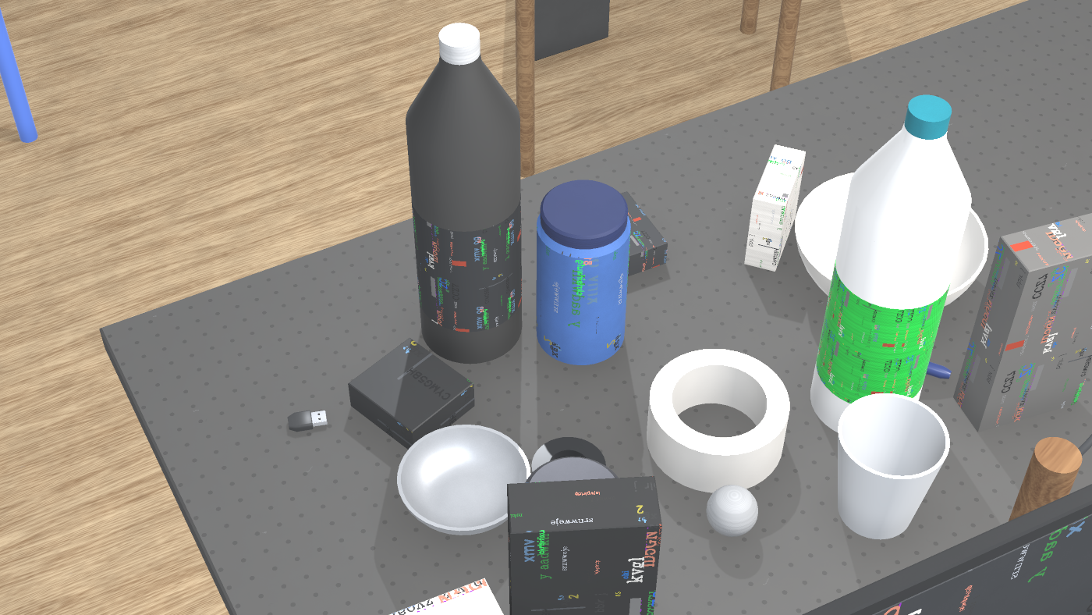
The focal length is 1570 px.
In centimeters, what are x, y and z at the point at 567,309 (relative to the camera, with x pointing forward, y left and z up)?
(128.6, -1.8, -0.2)

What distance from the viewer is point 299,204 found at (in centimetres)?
241.4

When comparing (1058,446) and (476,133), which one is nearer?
(1058,446)

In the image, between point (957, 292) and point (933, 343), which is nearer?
point (933, 343)

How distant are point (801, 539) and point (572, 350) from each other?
250 millimetres

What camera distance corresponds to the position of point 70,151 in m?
2.499

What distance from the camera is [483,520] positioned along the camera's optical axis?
4.009 ft

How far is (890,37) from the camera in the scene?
8.923 ft

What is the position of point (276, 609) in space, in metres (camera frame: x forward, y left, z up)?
(1.169, 0.201, -0.225)

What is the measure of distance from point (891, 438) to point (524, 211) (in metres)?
0.430

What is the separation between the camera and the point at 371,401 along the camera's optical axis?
1273mm

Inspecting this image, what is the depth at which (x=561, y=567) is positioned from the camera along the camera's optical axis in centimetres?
103.0

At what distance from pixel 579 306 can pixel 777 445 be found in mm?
195

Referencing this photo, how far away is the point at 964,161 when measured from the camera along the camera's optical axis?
1.527 meters

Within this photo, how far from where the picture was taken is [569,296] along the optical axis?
50.17 inches

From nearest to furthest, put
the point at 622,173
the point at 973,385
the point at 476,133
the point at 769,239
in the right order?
the point at 476,133 < the point at 973,385 < the point at 769,239 < the point at 622,173
